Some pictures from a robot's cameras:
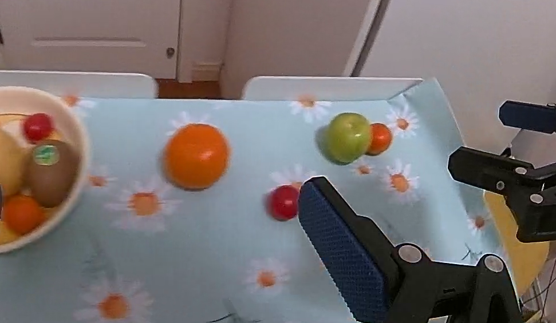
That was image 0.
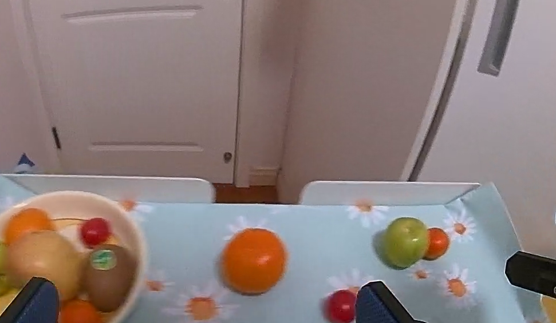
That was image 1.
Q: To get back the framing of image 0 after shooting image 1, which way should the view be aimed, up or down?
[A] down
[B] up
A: A
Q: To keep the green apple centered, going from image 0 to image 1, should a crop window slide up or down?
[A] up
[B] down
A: B
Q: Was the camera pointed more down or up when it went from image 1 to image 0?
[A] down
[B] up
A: A
